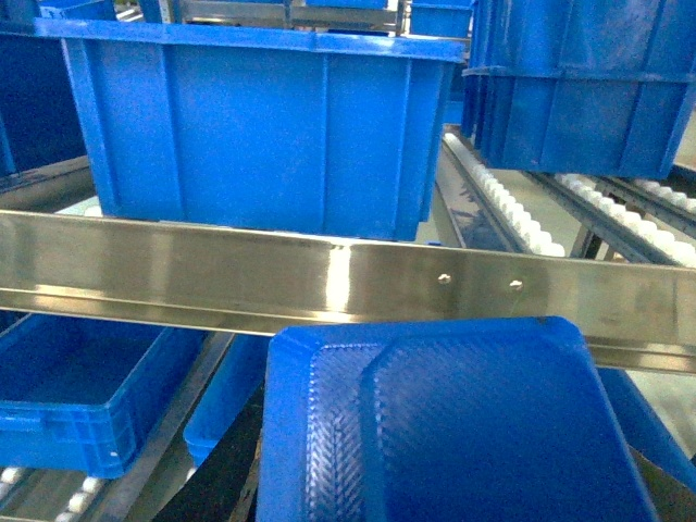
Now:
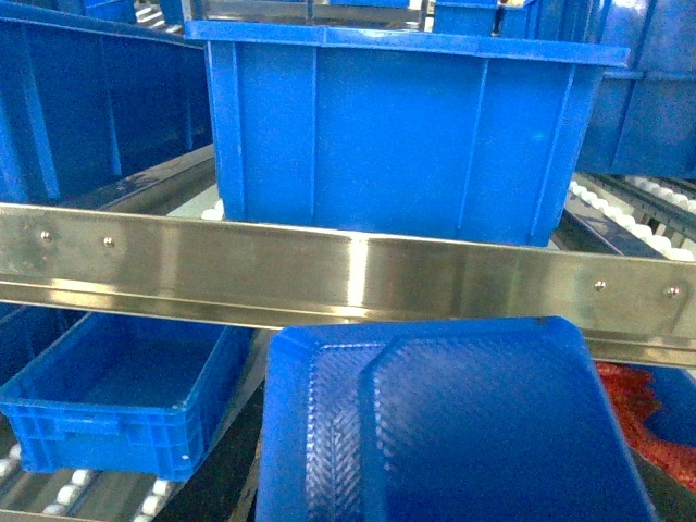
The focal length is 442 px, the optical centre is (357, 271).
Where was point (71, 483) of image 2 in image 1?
[1, 481]
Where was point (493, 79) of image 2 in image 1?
[337, 75]
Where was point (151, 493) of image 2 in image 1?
[80, 490]
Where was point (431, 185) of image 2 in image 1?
[291, 180]
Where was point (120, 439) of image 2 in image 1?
[44, 437]
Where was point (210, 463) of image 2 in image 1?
on the gripper
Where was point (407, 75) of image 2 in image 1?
[253, 72]
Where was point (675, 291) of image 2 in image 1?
[522, 284]
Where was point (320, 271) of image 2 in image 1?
[175, 264]
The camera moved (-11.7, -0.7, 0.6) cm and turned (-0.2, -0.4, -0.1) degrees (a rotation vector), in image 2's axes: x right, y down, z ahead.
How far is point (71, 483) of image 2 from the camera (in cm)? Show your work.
In image 1: (1, 481)
Lens distortion: small
Without the rotation = (1, 481) rotated by (0.2, 0.4, 0.1) degrees = (6, 477)
Parallax in x = 6 - 71 = -65 px
Pixels from centre = 6 - 357 = -351 px
Depth = (focal length * move right - pixels from centre * move ahead) / parallax = (442 * (-11.7) - (-351) * 0.6) / (-65) = (-5171.4 - (-210.6)) / (-65) = -4960.8 / (-65) = 76.3 cm
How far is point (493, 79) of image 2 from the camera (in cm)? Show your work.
In image 1: (337, 75)
Lens distortion: small
Without the rotation = (337, 75) rotated by (0.2, 0.4, 0.1) degrees = (340, 73)
Parallax in x = 340 - 493 = -153 px
Pixels from centre = 340 - 357 = -17 px
Depth = (focal length * move right - pixels from centre * move ahead) / parallax = (442 * (-11.7) - (-17) * 0.6) / (-153) = (-5171.4 - (-10.2)) / (-153) = -5161.2 / (-153) = 33.7 cm
